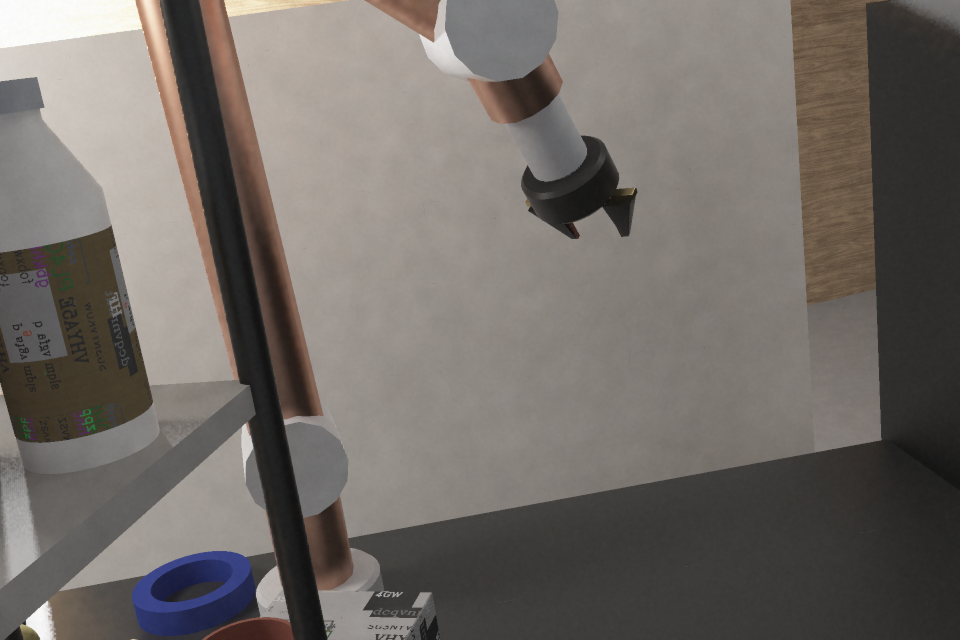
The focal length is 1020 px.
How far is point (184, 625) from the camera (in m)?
0.908
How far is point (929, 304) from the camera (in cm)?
96.8
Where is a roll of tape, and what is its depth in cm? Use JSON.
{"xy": [197, 609], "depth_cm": 90.7}
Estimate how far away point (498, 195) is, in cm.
121.6
